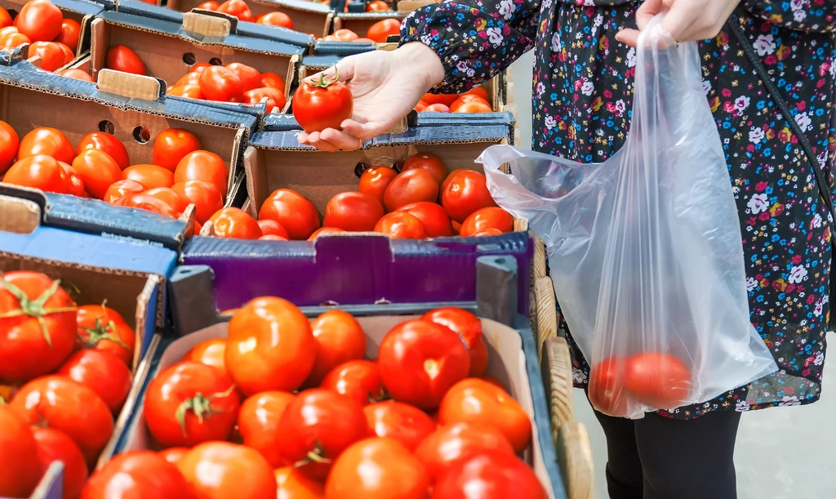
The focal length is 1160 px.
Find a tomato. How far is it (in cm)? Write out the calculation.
Location: (67, 412)
Edge pixels: (23, 387), (109, 435)
Size in the image = sqrt((109 - 23)**2 + (435 - 387)**2) = 98 px
Physical size ~ 7.8 cm
Depth = focal length * physical size / size in the image = 1160 * 7.8 / 98 = 92.3 cm
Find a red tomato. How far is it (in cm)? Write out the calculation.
Location: (489, 478)
Edge pixels: (436, 482), (537, 478)
Size in the image = sqrt((537 - 436)**2 + (482 - 478)**2) = 101 px
Physical size ~ 7.2 cm
Depth = focal length * physical size / size in the image = 1160 * 7.2 / 101 = 82.7 cm
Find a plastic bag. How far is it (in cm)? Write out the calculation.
Location: (647, 246)
Edge pixels: (643, 32), (670, 406)
Size in the image = sqrt((670 - 643)**2 + (406 - 32)**2) = 375 px
Physical size ~ 34.1 cm
Depth = focal length * physical size / size in the image = 1160 * 34.1 / 375 = 105.5 cm
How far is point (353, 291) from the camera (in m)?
1.09
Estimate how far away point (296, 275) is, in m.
1.09
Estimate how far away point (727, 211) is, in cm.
103.0
